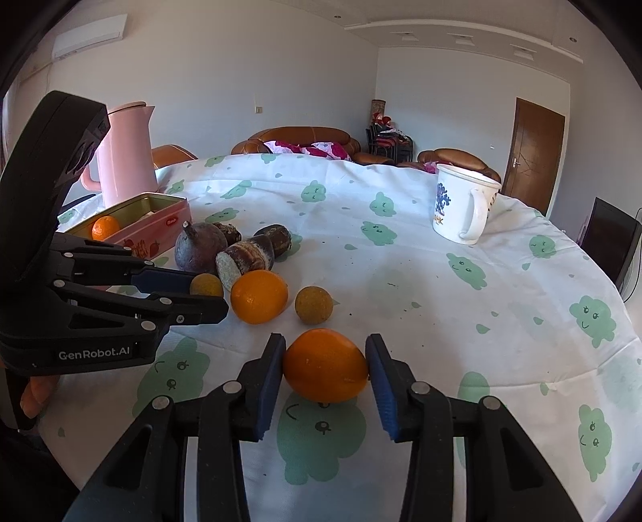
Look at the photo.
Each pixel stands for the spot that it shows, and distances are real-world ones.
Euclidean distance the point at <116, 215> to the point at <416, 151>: 447.9cm
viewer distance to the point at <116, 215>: 27.0cm
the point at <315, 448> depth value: 9.9cm
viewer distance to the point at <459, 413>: 6.3cm
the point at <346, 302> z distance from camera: 19.0cm
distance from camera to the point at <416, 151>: 371.1cm
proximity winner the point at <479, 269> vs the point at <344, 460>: the point at <344, 460>
